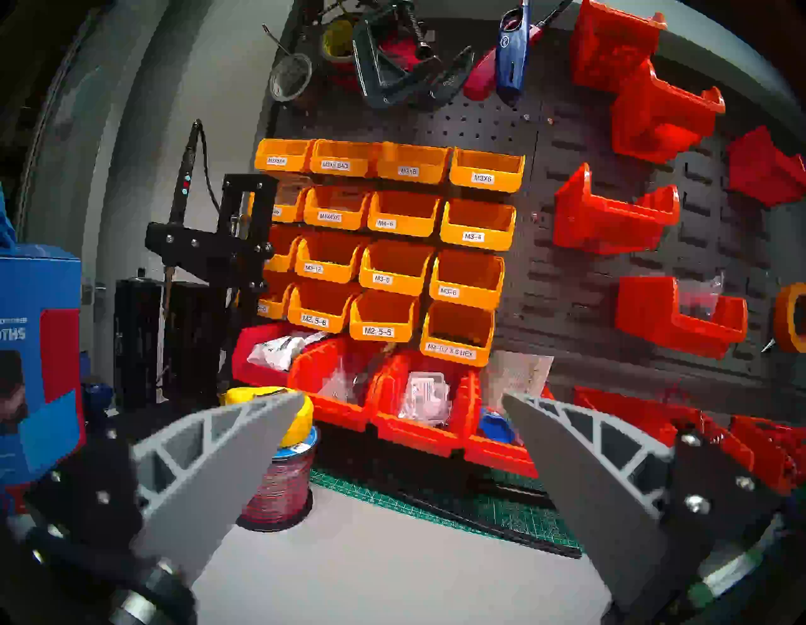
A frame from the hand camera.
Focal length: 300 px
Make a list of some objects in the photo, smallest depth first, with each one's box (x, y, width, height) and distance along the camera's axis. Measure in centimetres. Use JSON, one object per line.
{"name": "red wire spool", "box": [236, 426, 84, 106], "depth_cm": 28.1}
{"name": "red plastic bin", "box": [611, 59, 114, 104], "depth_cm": 28.5}
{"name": "yellow object", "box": [222, 387, 92, 60], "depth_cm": 28.9}
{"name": "red plastic bin", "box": [553, 163, 126, 91], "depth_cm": 30.0}
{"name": "red plastic bin", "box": [616, 276, 131, 83], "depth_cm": 32.8}
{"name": "red plastic bin", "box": [367, 350, 114, 107], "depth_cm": 33.8}
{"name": "green cutting mat", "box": [310, 469, 272, 80], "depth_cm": 34.5}
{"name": "red plastic bin", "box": [286, 336, 98, 96], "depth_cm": 36.1}
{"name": "yellow object", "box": [450, 148, 75, 45], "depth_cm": 37.5}
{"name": "yellow object", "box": [377, 142, 73, 42], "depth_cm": 39.0}
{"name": "yellow object", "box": [440, 198, 76, 53], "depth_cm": 44.2}
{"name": "yellow object", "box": [254, 139, 60, 33], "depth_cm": 44.4}
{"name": "yellow object", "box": [367, 191, 75, 46], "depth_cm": 45.1}
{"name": "yellow object", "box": [429, 249, 76, 62], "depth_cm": 45.5}
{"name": "yellow object", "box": [304, 186, 68, 44], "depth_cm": 45.5}
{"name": "yellow object", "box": [420, 301, 75, 66], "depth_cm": 45.6}
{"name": "yellow object", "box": [349, 290, 70, 52], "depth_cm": 46.7}
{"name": "yellow object", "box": [359, 240, 75, 56], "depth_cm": 46.8}

